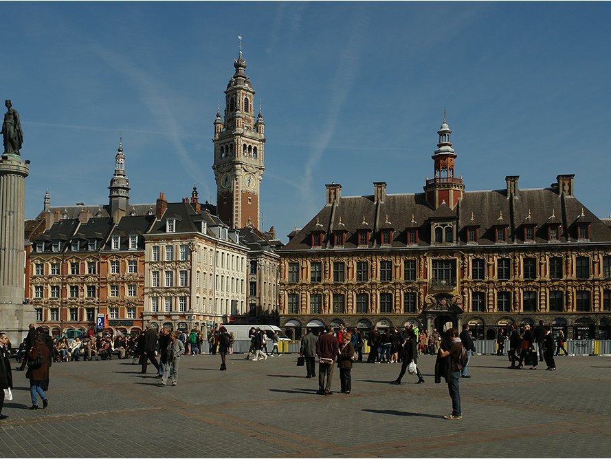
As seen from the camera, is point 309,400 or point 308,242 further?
point 308,242

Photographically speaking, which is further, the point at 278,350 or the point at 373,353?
the point at 278,350

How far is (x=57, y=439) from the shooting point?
37.9 ft

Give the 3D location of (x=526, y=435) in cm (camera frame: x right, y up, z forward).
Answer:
(354, -331, 1171)

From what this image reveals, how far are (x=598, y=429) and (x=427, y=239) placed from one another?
5185cm

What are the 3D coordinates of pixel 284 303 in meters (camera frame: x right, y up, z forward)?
(-1.93, -6.73, 65.92)

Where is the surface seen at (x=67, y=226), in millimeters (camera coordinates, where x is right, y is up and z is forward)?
(-25309, 364, 77081)

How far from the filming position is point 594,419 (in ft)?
44.7

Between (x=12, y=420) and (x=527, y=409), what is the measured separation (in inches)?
401

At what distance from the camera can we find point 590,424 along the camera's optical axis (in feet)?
42.4

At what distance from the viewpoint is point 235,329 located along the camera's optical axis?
58.6 meters

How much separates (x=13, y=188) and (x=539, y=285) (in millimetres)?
43043

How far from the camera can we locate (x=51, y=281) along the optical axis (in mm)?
73077

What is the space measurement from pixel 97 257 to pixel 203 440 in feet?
208

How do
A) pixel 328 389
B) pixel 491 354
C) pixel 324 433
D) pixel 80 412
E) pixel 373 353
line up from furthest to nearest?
pixel 491 354, pixel 373 353, pixel 328 389, pixel 80 412, pixel 324 433

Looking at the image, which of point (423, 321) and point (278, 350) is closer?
point (278, 350)

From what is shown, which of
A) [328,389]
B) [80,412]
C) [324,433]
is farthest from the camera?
[328,389]

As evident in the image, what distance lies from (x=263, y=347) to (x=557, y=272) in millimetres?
33592

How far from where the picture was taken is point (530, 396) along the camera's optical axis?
696 inches

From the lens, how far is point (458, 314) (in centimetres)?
6188

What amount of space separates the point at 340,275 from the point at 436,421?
168 feet

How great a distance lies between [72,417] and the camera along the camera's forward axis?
13.9 metres

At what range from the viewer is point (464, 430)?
12.3 m
